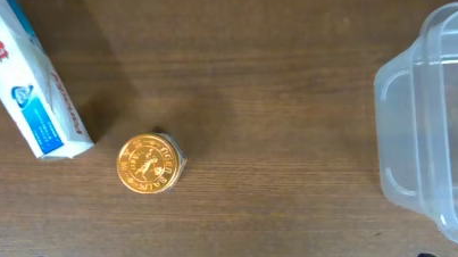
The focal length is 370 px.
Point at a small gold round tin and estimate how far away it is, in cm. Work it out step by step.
Position in the image: (151, 160)
Edge pixels: (117, 163), (184, 163)
Size in the image = 184 - 117 = 67 px
Physical size ≈ 4.3 cm
Distance from the camera = focal length · physical size / size in the image = 370 · 4.3 / 67 = 23.7 cm
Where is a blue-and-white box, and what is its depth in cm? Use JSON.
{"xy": [8, 49], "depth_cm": 23.9}
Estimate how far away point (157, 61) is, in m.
0.291
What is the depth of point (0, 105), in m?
0.285
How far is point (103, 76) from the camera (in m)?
0.289
